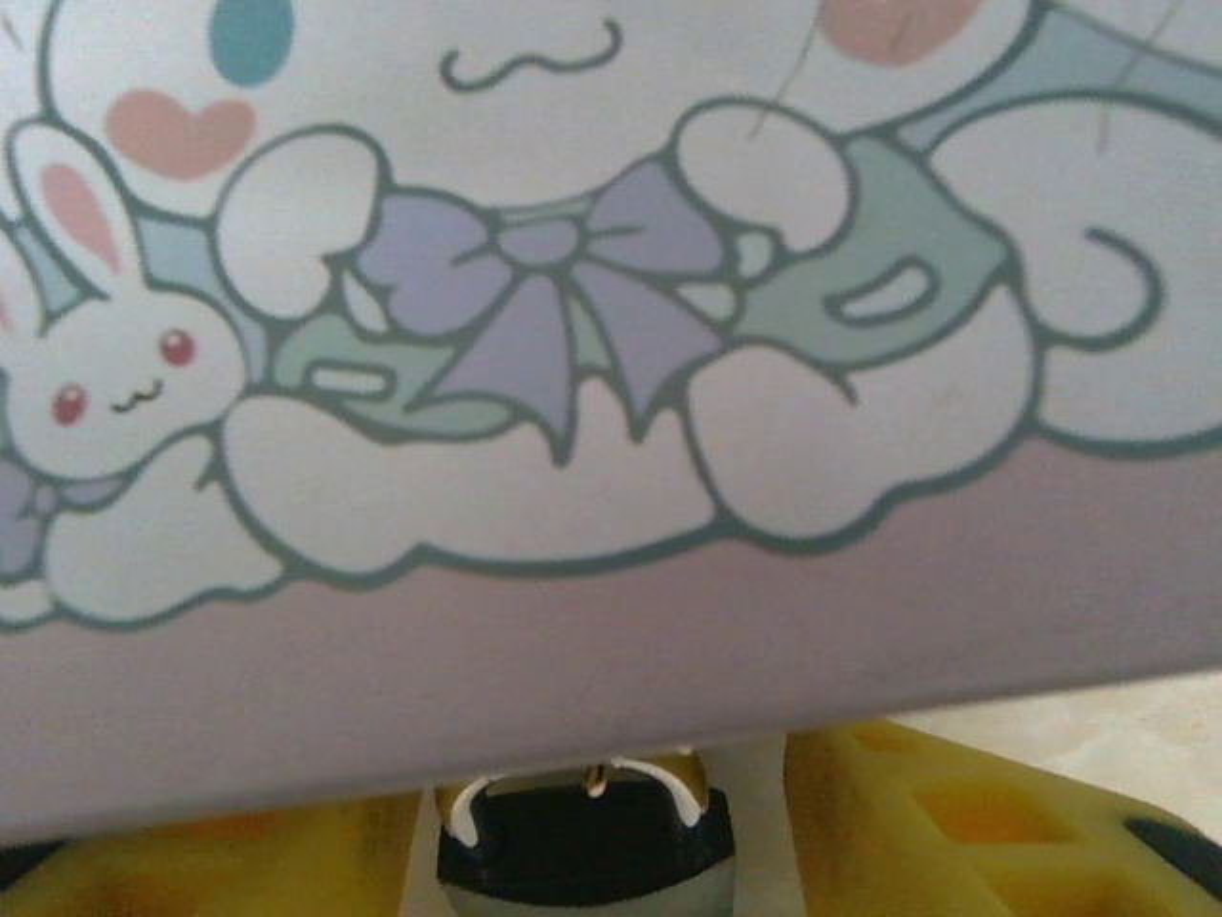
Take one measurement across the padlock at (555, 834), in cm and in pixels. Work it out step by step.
Actual span ~ 3.5 cm
Edges: (442, 834), (732, 834)
Span in the image = 732 - 442 = 290 px
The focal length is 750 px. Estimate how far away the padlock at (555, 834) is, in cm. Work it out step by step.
Distance from the camera = focal length * actual span / span in the image = 750 * 3.5 / 290 = 9.1 cm
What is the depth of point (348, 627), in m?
0.048
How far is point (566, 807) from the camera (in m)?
0.089
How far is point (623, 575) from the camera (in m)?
0.048
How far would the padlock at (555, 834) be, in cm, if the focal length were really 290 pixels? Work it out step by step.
Distance from the camera = focal length * actual span / span in the image = 290 * 3.5 / 290 = 3.5 cm
